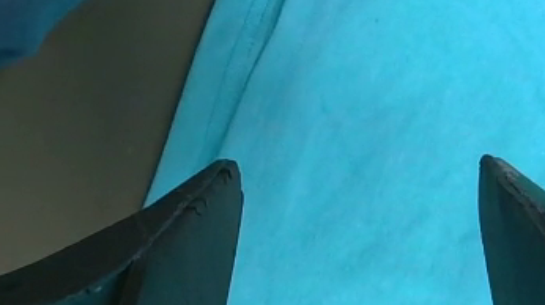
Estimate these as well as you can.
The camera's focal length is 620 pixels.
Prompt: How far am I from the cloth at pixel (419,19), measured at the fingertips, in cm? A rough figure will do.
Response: The gap between the jaw tips and the cloth at pixel (419,19) is about 10 cm.

